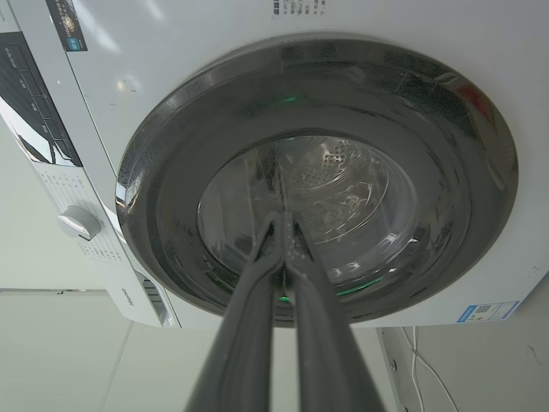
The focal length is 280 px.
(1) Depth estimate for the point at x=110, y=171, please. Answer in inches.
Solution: 14.1 in.
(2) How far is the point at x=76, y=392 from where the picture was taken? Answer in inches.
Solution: 48.4 in.
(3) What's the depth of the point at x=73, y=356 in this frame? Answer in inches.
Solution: 53.0 in.
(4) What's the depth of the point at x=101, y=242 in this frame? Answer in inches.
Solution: 17.2 in.
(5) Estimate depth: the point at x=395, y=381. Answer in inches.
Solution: 50.4 in.
